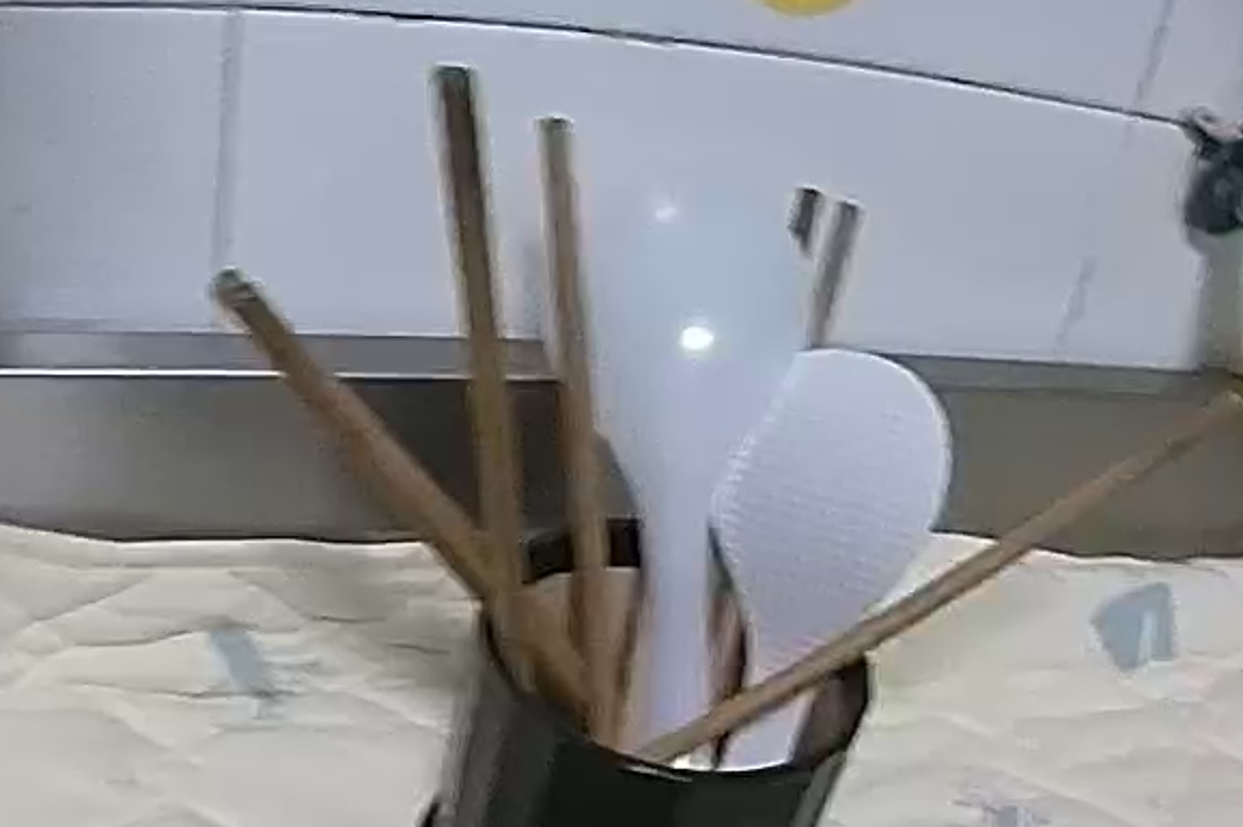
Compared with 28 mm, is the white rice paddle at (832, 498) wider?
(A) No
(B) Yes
(B)
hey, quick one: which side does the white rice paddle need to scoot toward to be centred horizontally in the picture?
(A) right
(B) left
(B)
